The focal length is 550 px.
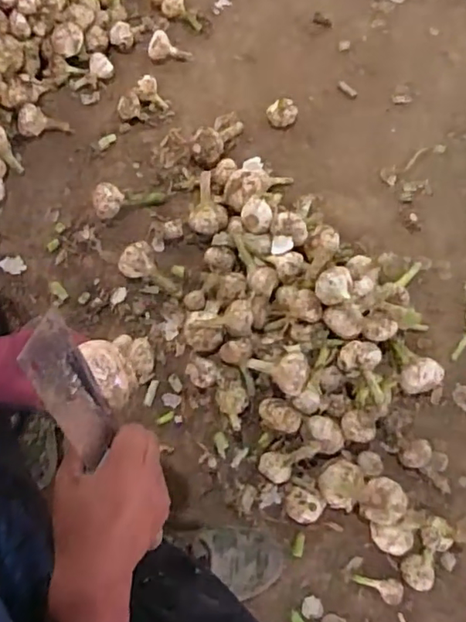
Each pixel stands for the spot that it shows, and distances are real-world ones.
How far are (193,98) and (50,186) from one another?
1.151ft

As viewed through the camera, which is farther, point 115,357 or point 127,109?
point 127,109

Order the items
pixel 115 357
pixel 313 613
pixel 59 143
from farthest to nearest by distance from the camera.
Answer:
1. pixel 59 143
2. pixel 313 613
3. pixel 115 357

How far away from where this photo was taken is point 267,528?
856 millimetres

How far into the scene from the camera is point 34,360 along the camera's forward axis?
1.166ft

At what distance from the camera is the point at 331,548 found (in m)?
0.880

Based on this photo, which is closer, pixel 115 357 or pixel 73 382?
pixel 73 382

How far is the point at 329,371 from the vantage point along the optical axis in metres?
0.900

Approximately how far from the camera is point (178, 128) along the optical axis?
109.8cm

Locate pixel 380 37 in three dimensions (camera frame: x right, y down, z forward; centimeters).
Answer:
(31.5, -60.7, 125.3)

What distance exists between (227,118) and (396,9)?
1.689ft

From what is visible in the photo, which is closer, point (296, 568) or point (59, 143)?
point (296, 568)

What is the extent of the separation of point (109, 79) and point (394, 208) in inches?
25.01

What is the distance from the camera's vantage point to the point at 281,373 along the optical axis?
33.88 inches

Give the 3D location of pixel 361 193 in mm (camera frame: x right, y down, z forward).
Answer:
(237, -228, 1093)

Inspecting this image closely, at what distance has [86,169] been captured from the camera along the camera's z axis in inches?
41.34

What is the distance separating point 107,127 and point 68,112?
86mm

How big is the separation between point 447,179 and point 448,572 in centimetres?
70.0

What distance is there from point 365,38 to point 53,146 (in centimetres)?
72.7

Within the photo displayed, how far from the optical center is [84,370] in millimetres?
411

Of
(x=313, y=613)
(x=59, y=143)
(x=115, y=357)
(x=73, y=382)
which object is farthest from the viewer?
(x=59, y=143)

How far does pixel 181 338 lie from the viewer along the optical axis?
3.088ft

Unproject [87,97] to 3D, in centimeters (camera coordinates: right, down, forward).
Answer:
(-30.8, -44.6, 110.0)
